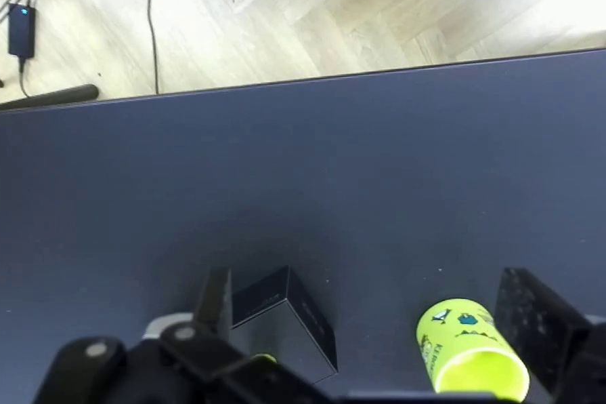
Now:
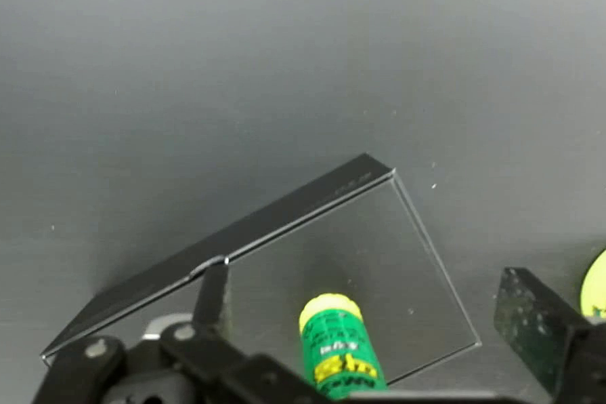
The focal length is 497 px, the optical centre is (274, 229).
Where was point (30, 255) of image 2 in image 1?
[112, 318]
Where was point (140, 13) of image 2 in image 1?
[162, 198]
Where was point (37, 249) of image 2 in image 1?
[115, 315]
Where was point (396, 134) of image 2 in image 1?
[306, 251]
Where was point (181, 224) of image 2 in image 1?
[192, 300]
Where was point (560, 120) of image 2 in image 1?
[396, 242]
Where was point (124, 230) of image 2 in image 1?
[162, 304]
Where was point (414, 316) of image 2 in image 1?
[306, 358]
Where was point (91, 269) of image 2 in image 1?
[145, 324]
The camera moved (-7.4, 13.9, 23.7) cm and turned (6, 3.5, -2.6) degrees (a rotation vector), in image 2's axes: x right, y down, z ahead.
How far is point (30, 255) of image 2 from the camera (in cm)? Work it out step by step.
Same point in image 1: (112, 318)
Lens distortion: small
Corrected for the turn = (112, 318) rotated by (-6, -3.5, 2.6) degrees = (68, 367)
Parallax in y = 367 - 255 = 112 px
Pixels from centre = 367 - 229 = 138 px
Depth = (focal length * move down - pixels from centre * move ahead) / parallax = (497 * 13.9 - 138 * 23.7) / 112 = (6908.3 - 3270.6) / 112 = 3637.7 / 112 = 32.5 cm
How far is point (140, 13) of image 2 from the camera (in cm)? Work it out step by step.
Same point in image 1: (162, 198)
Lens distortion: small
Corrected for the turn = (162, 198) rotated by (-6, -3.5, 2.6) degrees = (130, 244)
Parallax in y = 244 - 13 = 231 px
Pixels from centre = 244 - 229 = 15 px
Depth = (focal length * move down - pixels from centre * move ahead) / parallax = (497 * 13.9 - 15 * 23.7) / 231 = (6908.3 - 355.5) / 231 = 6552.8 / 231 = 28.4 cm
